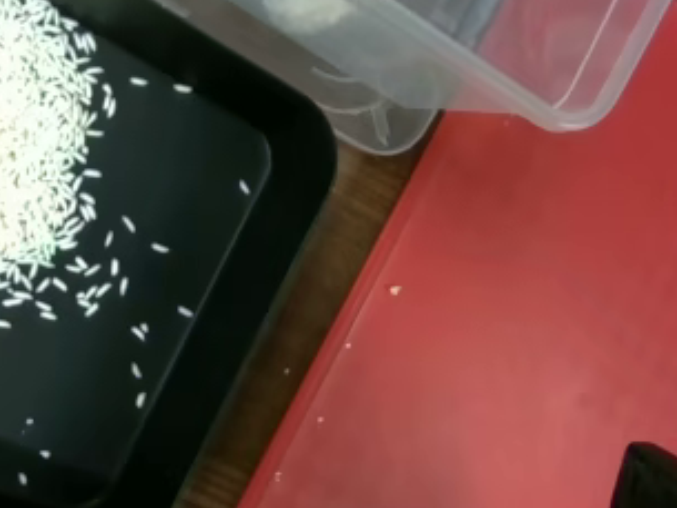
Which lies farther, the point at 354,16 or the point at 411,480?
the point at 411,480

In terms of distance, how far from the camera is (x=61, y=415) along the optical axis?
0.264 meters

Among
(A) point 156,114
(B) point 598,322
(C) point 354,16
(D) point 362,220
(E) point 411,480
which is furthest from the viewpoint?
(B) point 598,322

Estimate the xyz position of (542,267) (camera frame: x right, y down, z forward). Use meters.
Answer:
(0.095, 0.006, 0.350)

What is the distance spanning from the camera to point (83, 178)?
0.255m

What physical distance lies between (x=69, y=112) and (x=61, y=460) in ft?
0.428

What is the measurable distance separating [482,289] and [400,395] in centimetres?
6.1

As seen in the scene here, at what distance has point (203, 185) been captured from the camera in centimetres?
27.6

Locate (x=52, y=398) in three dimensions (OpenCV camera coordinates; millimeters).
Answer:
(-107, 54, 262)

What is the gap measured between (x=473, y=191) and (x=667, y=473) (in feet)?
0.811

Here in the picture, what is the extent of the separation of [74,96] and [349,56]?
10.0cm

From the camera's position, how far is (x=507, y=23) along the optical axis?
295mm

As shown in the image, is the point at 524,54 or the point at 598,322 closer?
the point at 524,54

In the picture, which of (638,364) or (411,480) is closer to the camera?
(411,480)

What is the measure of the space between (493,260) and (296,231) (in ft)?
0.375

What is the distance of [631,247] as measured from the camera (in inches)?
14.64

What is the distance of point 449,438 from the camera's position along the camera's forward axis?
1.113 feet

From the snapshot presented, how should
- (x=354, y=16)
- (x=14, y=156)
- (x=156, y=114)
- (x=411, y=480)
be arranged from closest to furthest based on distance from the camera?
1. (x=354, y=16)
2. (x=14, y=156)
3. (x=156, y=114)
4. (x=411, y=480)

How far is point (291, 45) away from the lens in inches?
10.88

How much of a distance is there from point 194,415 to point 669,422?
26.3 cm

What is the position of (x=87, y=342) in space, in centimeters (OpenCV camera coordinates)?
(-9.5, 3.3, 26.5)

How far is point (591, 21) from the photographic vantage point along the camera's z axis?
0.782 feet

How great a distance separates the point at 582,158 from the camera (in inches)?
13.88
